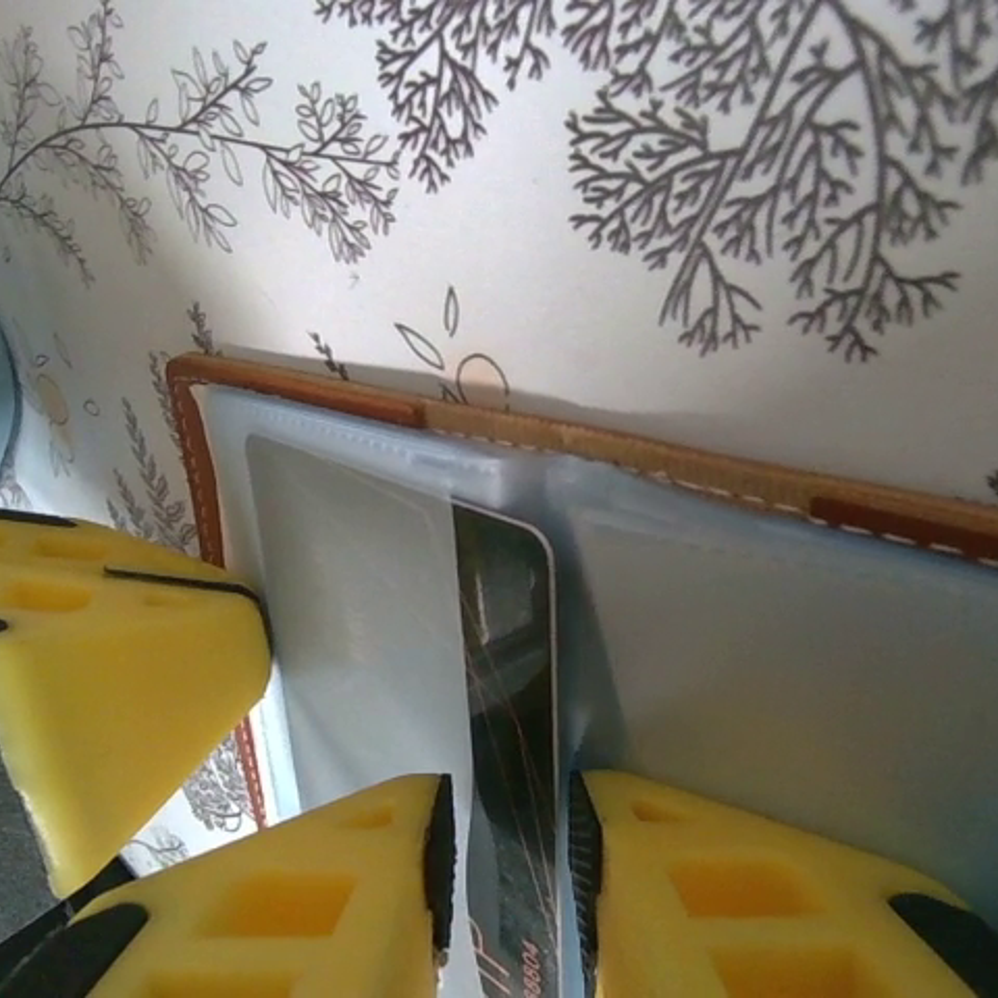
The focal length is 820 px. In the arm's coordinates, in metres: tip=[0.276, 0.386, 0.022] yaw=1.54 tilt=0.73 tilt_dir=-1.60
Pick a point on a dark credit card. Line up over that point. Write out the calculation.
Dark credit card: pixel (512, 668)
Where the gripper would land: (532, 792)
Offset right in the image ≈ -0.003 m
Offset up in the image ≈ 0.016 m
Image right, in the arm's axes = (cos(yaw), sin(yaw)) = (cos(1.54), sin(1.54)) = (0.031, 1.000)
Image up, in the arm's axes = (-sin(yaw), cos(yaw)) = (-1.000, 0.031)
Move = offset right × image right + offset up × image up = -0.003 × (0.031, 1.000) + 0.016 × (-1.000, 0.031) = (-0.016, -0.003) m
Goal = tip + move = (0.276, 0.386) + (-0.016, -0.003) = (0.260, 0.383) m
Length of the move = √((-0.016)² + (-0.003)²) = 0.016 m
Already lined up (within 0.02 m)? 0.016 < 0.02, so yes
